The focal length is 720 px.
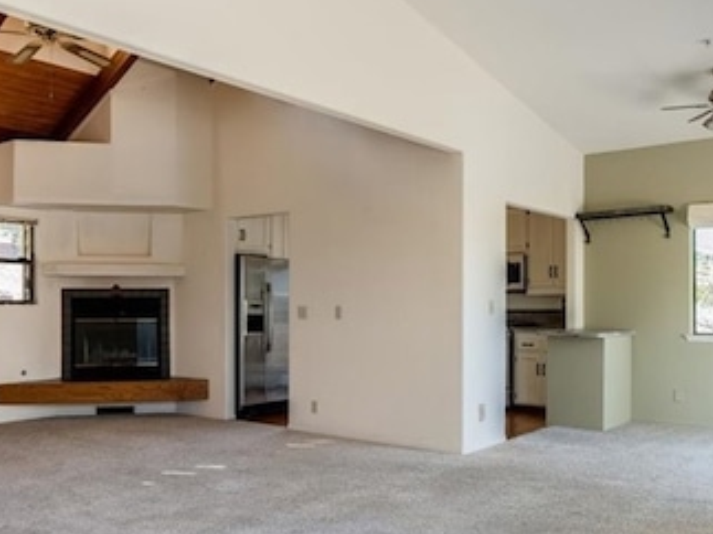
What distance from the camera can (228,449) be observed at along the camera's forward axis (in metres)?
6.18

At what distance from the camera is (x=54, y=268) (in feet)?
26.8

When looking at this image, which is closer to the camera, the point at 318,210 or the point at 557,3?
the point at 557,3

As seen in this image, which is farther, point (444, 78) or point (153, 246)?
point (153, 246)

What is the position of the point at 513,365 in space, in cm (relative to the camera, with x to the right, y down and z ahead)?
(189, 118, 848)

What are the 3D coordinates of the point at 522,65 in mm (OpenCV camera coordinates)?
(1384, -1664, 5996)

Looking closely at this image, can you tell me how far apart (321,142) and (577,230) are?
2858 millimetres

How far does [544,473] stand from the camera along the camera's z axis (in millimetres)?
5081

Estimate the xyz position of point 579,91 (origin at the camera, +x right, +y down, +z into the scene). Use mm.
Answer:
(1963, -1529, 6287)

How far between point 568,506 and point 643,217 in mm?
3943

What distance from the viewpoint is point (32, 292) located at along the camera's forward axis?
8.27m

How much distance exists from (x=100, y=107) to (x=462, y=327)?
487 centimetres

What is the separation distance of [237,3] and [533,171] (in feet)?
11.6

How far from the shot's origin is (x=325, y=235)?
22.8 feet

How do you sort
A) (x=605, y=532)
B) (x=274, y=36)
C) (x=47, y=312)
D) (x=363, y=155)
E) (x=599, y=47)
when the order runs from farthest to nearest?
(x=47, y=312) > (x=363, y=155) > (x=599, y=47) > (x=274, y=36) > (x=605, y=532)

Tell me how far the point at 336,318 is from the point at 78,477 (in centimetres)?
257

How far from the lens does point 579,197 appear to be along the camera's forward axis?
7638 mm

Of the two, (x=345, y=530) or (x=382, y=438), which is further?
(x=382, y=438)

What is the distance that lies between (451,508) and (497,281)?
102 inches

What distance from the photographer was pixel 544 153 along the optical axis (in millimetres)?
7042

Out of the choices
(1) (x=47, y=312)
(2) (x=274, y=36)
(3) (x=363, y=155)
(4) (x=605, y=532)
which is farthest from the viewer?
(1) (x=47, y=312)

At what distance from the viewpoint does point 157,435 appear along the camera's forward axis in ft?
22.5

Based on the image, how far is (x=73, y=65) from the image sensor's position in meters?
7.71
